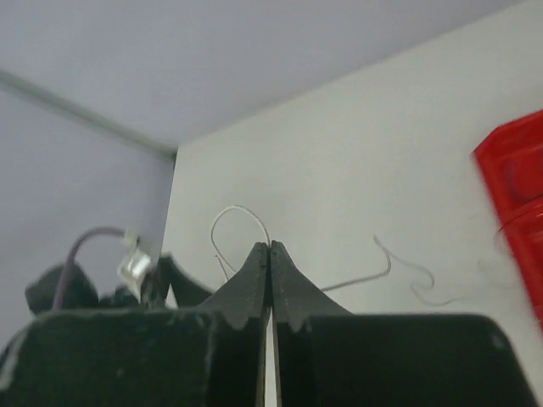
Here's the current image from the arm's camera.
Question: the depth at the spot at column 378, row 129?
(1) 45.6 cm (2) 64.1 cm (3) 32.5 cm
Answer: (2) 64.1 cm

Question: How far away does the spot at column 239, row 41 sit from the point where this was shot?
(1) 136.1 cm (2) 65.6 cm (3) 282.5 cm
Answer: (2) 65.6 cm

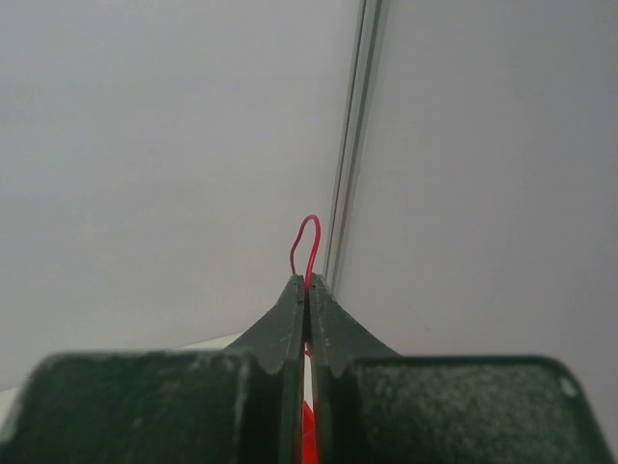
Question: the depth at the spot at column 538, row 343?
(1) 37.6 cm (2) 151.1 cm (3) 75.4 cm (4) 18.8 cm
Answer: (1) 37.6 cm

Question: How far away does the spot at column 272, row 261 sit from the point where this was shot?
(1) 76.6 cm (2) 127.3 cm
Answer: (1) 76.6 cm

